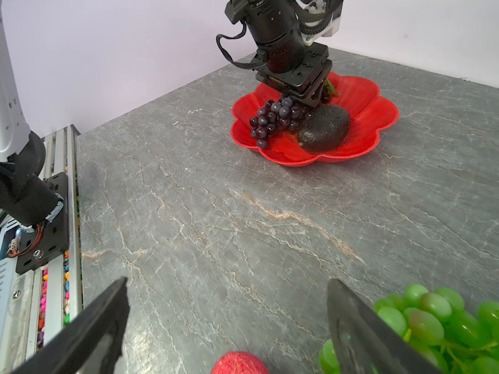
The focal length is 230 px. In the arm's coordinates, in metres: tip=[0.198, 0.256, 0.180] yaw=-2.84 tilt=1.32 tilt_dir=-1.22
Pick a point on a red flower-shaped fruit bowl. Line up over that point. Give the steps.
Red flower-shaped fruit bowl: pixel (373, 111)
Going straight down, the gripper lands at: (259, 360)
Offset right in the image ≈ 0.214 m
Offset up in the image ≈ 0.278 m
Image right, in the arm's axes = (cos(yaw), sin(yaw)) = (cos(-2.84), sin(-2.84)) = (-0.955, -0.297)
Image up, in the arm's axes = (-sin(yaw), cos(yaw)) = (0.297, -0.955)
Move = offset right * image right + offset up * image up = 0.214 * (-0.955, -0.297) + 0.278 * (0.297, -0.955) = (-0.122, -0.329) m
Target = tip + move = (0.198, 0.256) + (-0.122, -0.329) = (0.076, -0.073) m
Length of the move = sqrt((-0.122)^2 + (-0.329)^2) = 0.351 m
Lined up to begin with (within 0.02 m)? 0.351 >= 0.02, so no
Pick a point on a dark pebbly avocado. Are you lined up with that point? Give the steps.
Dark pebbly avocado: pixel (321, 136)
Going straight down, the gripper lands at: (259, 360)
Offset right in the image ≈ 0.121 m
Offset up in the image ≈ 0.234 m
Image right, in the arm's axes = (cos(yaw), sin(yaw)) = (cos(-2.84), sin(-2.84)) = (-0.955, -0.297)
Image up, in the arm's axes = (-sin(yaw), cos(yaw)) = (0.297, -0.955)
Move = offset right * image right + offset up * image up = 0.121 * (-0.955, -0.297) + 0.234 * (0.297, -0.955) = (-0.046, -0.259) m
Target = tip + move = (0.198, 0.256) + (-0.046, -0.259) = (0.152, -0.003) m
Length of the move = sqrt((-0.046)^2 + (-0.259)^2) = 0.263 m
Lined up (within 0.02 m)? 0.263 >= 0.02, so no
